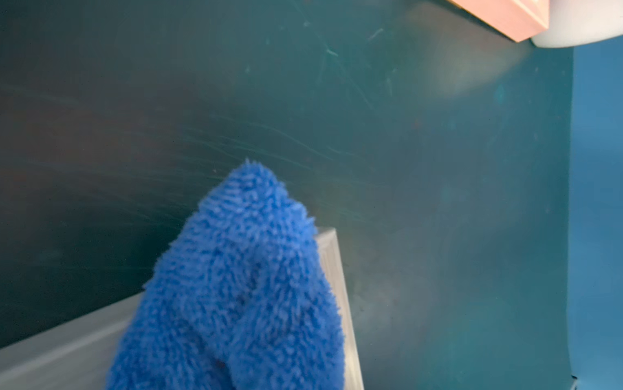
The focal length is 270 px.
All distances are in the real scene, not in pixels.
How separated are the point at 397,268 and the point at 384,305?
0.02 meters

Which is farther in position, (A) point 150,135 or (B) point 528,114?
(B) point 528,114

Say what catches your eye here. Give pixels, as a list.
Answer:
- cloth (230, 314)

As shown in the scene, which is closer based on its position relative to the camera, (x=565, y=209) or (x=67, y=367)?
(x=67, y=367)

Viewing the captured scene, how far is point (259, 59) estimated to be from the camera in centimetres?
11.2

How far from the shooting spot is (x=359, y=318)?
0.15 metres

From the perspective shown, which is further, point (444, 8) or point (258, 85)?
point (444, 8)

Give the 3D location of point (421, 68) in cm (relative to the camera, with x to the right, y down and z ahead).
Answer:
(6.5, -7.1, 18.2)

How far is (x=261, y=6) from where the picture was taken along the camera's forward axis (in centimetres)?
11.3

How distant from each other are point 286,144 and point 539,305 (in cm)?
37.6

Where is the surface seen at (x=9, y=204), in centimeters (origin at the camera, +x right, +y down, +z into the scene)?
(-8.0, 0.2, 6.5)

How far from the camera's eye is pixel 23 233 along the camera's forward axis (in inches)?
2.60

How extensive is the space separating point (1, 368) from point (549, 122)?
44.4 centimetres

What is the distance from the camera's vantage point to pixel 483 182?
238 millimetres

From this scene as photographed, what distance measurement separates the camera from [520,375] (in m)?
0.31

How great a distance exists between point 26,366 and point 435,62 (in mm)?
231

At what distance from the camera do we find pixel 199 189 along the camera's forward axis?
0.10 m

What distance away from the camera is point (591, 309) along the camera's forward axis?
0.39m
